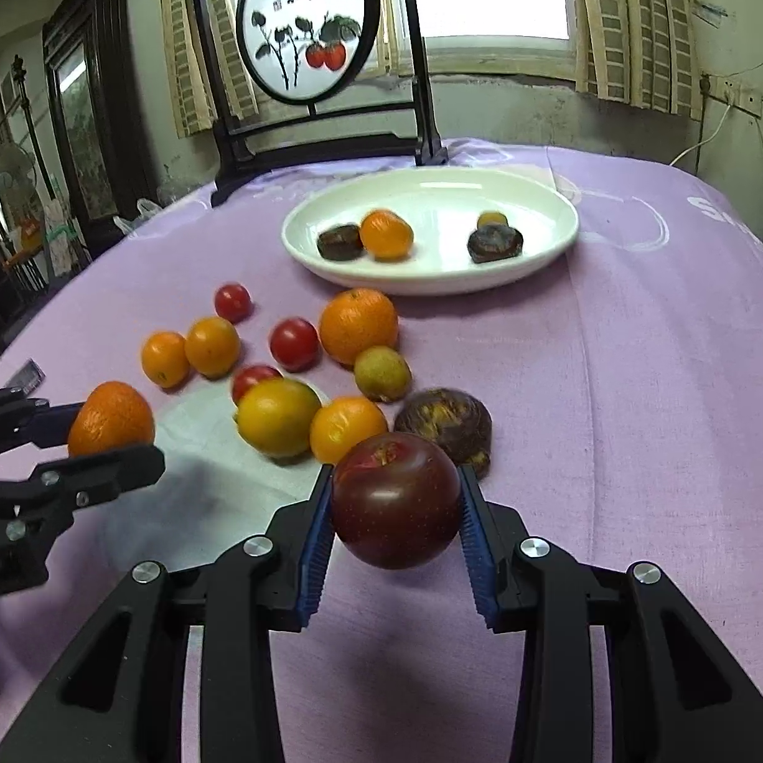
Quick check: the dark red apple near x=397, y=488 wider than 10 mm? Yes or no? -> yes
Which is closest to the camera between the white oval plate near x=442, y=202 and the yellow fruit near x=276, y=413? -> the yellow fruit
